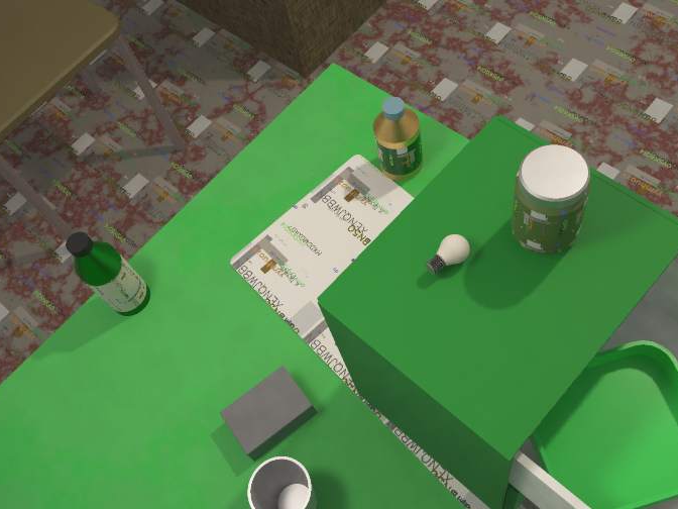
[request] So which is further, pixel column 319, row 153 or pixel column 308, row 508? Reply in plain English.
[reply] Pixel column 319, row 153 is farther.
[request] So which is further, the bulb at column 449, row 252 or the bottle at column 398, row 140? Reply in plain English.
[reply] The bottle is farther.
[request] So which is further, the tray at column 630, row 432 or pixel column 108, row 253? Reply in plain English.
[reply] Pixel column 108, row 253 is farther.
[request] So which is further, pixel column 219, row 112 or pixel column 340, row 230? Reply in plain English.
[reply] Pixel column 219, row 112 is farther.
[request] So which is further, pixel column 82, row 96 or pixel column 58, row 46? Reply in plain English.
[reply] Pixel column 82, row 96 is farther.
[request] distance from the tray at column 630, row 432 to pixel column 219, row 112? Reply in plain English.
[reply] 159.1 cm or so.
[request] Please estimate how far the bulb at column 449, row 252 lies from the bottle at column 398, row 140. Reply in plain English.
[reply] roughly 36.4 cm
